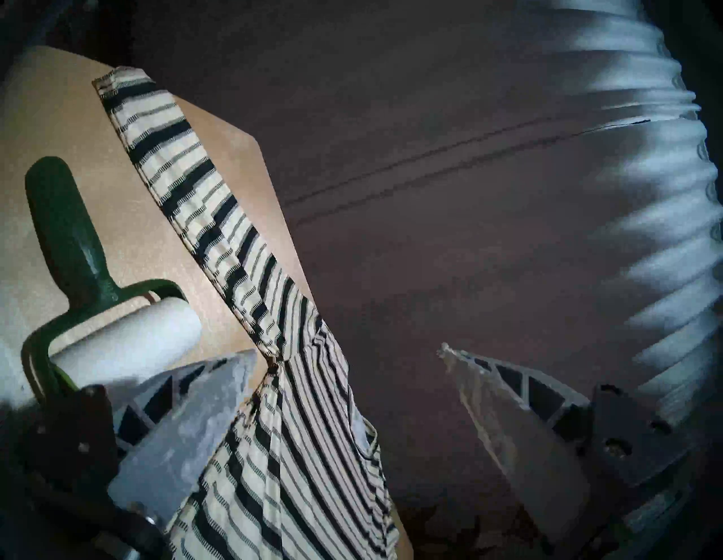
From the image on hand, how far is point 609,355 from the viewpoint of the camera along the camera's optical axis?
108.4cm

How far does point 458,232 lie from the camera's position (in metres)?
1.064

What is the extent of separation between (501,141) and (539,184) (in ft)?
0.736

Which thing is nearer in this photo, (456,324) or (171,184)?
(171,184)

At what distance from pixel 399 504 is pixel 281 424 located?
1512mm

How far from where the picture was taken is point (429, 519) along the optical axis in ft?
3.978

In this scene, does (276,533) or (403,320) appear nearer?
(276,533)

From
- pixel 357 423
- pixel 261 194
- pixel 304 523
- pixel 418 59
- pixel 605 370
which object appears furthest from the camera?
pixel 605 370

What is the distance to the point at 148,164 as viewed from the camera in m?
0.227

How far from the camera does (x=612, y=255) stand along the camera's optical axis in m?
1.014

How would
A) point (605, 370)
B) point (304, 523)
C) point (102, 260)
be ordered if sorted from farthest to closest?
point (605, 370) → point (304, 523) → point (102, 260)

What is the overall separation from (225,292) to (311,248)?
0.856 m

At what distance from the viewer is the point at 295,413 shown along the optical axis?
35.8 centimetres

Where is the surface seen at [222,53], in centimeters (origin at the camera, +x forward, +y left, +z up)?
(97.7, 56.2, 94.1)

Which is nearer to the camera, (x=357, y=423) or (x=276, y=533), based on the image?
(x=276, y=533)

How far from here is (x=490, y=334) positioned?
1.134 metres

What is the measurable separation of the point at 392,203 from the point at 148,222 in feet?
3.065

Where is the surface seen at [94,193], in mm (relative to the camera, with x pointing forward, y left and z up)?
(170, 197, 64)

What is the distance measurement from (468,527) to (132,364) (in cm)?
166.0

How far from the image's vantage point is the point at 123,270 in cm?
18.6

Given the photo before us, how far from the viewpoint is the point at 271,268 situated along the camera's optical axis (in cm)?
41.9

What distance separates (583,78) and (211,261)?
1471 millimetres

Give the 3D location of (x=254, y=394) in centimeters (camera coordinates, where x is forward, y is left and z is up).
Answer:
(29.0, 11.3, -12.8)
